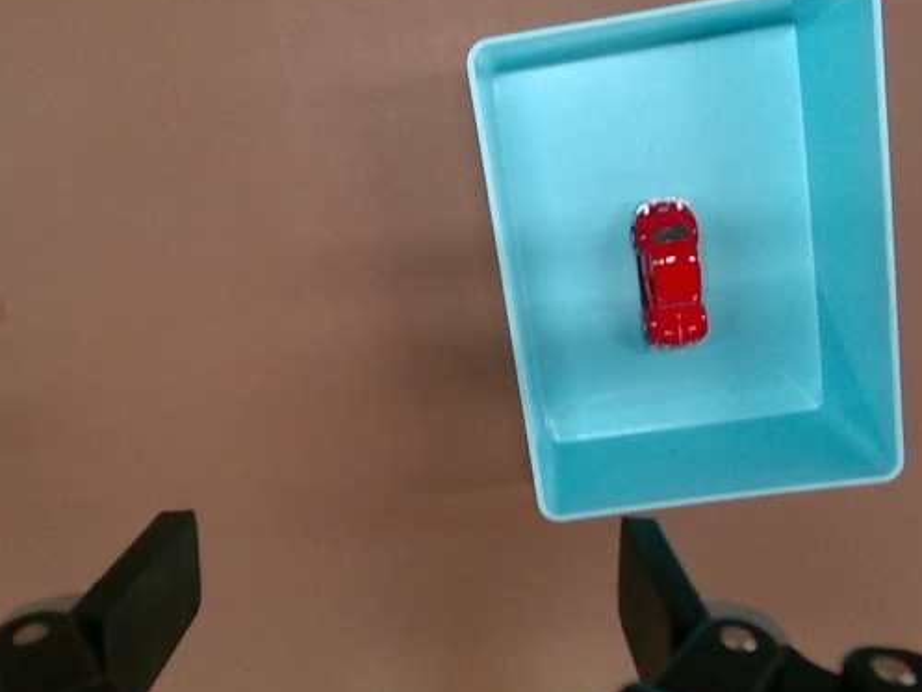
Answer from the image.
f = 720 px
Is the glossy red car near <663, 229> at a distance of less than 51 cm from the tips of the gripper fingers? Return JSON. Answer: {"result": true}
